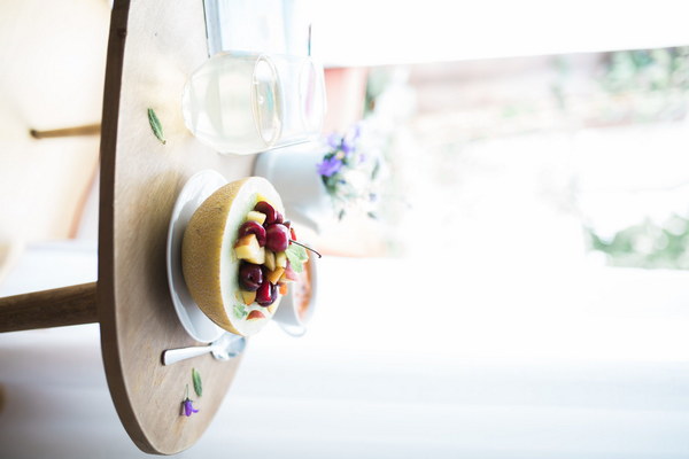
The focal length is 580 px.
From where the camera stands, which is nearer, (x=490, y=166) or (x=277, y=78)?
(x=277, y=78)

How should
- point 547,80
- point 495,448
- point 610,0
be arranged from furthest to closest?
point 547,80
point 610,0
point 495,448

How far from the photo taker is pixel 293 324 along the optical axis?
1034 mm

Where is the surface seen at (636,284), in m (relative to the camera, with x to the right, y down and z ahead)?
(0.60, 0.11, 1.19)

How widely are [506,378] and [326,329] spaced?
371mm

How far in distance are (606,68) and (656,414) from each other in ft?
4.76

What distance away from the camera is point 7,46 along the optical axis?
4.05 feet

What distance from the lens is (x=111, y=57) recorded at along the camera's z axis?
66 cm

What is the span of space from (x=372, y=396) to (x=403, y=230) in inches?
33.9

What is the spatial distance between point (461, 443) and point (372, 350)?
238mm

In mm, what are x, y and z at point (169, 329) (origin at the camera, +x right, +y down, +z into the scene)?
(-238, 137, 784)

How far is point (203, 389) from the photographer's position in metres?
0.92

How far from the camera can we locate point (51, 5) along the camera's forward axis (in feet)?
4.31

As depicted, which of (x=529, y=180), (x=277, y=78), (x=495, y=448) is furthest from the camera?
(x=529, y=180)

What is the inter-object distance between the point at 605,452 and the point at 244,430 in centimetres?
66

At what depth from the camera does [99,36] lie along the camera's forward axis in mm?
1418

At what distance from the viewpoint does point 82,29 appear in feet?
4.53

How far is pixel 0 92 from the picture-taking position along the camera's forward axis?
123 cm

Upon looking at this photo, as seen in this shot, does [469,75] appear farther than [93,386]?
Yes

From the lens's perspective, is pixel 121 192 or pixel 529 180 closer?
pixel 121 192

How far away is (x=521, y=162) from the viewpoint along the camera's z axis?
195cm

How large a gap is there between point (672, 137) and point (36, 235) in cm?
187

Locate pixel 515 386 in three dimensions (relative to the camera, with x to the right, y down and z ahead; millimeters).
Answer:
(325, 298, 1098)
